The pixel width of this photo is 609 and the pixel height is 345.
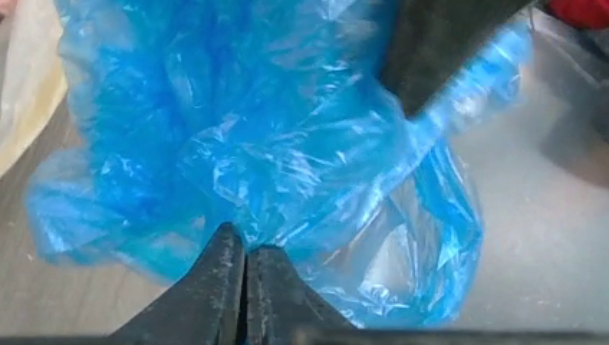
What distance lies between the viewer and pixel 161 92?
148 millimetres

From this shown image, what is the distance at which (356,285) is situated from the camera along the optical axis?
0.509 feet

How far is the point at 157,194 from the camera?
0.539ft

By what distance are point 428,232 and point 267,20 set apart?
73 millimetres

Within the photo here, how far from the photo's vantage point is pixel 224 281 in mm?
105

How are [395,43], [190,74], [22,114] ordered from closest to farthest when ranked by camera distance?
[395,43] < [190,74] < [22,114]

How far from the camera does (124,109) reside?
0.501 feet

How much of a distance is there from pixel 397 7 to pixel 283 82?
27 millimetres

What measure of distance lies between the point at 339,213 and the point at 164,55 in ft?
0.182

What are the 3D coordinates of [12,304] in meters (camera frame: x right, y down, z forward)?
(-0.163, 0.073, 0.333)

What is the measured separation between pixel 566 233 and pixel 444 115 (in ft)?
1.601

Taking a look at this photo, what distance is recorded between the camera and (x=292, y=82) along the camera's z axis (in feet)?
0.421

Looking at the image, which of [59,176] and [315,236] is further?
[59,176]

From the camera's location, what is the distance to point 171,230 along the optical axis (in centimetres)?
16.8

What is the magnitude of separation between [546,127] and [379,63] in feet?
1.882

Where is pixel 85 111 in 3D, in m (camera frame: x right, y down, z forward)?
(-0.057, -0.016, 0.157)

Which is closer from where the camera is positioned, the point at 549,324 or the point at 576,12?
the point at 549,324

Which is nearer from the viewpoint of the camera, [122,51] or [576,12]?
[122,51]

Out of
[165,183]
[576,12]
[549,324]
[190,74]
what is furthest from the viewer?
[576,12]

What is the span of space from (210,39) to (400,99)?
0.143ft

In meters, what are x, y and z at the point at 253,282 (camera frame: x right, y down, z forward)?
(-0.009, 0.019, 0.107)

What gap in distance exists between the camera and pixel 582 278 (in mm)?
558

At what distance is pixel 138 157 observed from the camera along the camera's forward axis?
159 millimetres
